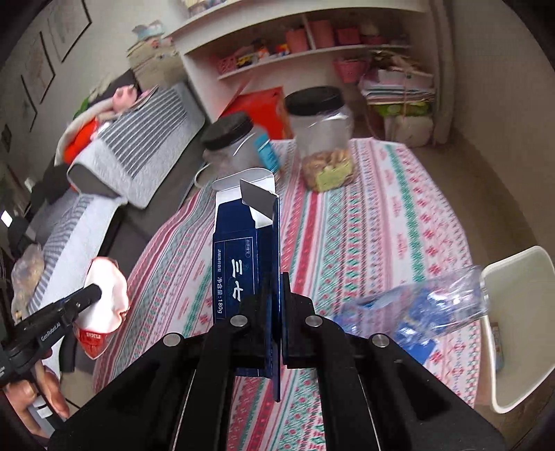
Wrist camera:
the point at (216, 87) minus the point at (176, 345) depth (mm): 760
the point at (387, 287) minus the point at (243, 293) depth (mm): 98
the point at (386, 172) minus the point at (410, 352) depth (mm): 187
the point at (299, 229) depth (mm): 333
the point at (387, 287) to the point at (216, 87) straight line (mm): 1032
